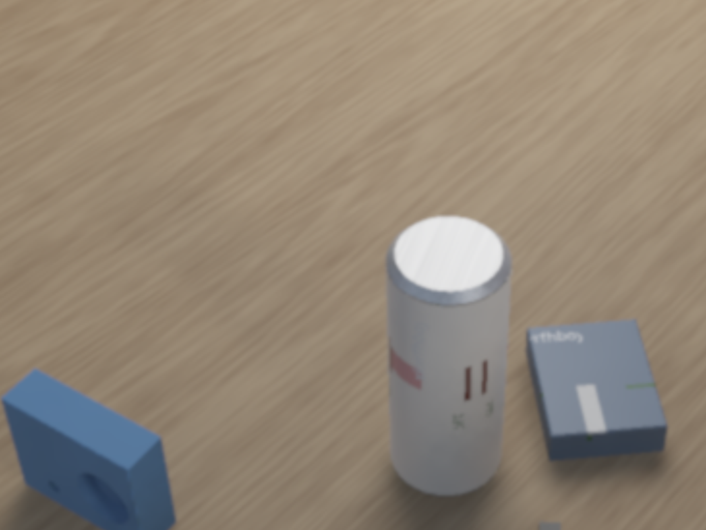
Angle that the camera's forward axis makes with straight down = 46 deg
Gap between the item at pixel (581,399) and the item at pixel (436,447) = 22 mm
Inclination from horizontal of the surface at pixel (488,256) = 0 deg
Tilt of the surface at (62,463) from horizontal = 90 deg
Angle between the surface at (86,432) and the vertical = 89 deg
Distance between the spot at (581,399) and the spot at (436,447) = 86 mm
